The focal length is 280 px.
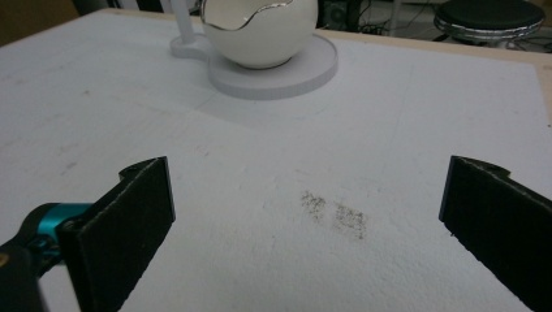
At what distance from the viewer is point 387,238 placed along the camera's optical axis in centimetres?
18.6

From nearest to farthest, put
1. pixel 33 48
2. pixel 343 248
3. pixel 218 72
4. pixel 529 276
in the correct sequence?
pixel 529 276 → pixel 343 248 → pixel 218 72 → pixel 33 48

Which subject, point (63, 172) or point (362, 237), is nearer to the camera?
point (362, 237)

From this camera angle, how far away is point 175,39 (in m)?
0.43

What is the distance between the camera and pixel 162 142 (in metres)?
0.28

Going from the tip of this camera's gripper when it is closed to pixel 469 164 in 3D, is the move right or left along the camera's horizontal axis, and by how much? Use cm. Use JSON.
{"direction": "right", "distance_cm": 4.8}

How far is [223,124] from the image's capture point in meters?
0.29

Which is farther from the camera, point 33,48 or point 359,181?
point 33,48

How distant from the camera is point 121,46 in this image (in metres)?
0.46

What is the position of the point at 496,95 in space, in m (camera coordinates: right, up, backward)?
(0.229, 0.062, -0.291)

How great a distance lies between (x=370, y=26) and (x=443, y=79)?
181.9 centimetres

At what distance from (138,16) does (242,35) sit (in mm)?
413

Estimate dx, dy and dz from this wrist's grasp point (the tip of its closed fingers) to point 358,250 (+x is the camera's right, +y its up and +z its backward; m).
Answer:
(0.045, -0.055, -0.070)

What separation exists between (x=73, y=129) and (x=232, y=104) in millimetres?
173

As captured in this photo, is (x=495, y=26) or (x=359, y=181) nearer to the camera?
(x=359, y=181)

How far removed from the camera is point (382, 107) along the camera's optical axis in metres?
0.29

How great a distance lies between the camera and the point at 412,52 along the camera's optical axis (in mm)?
372

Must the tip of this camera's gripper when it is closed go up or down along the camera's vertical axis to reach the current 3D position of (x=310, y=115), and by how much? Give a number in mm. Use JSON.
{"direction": "up", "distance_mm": 48}

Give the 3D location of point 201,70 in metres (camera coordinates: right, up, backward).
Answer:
(-0.099, 0.113, -0.375)

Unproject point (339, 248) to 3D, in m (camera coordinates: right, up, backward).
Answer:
(0.041, -0.061, -0.184)

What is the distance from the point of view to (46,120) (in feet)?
1.05

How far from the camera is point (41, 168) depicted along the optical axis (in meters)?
0.26

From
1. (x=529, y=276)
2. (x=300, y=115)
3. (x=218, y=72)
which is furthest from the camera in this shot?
(x=218, y=72)

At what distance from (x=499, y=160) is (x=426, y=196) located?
0.08 meters

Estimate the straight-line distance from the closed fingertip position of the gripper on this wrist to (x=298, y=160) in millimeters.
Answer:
133

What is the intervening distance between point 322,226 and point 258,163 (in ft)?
0.27

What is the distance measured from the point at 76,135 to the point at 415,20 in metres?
2.17
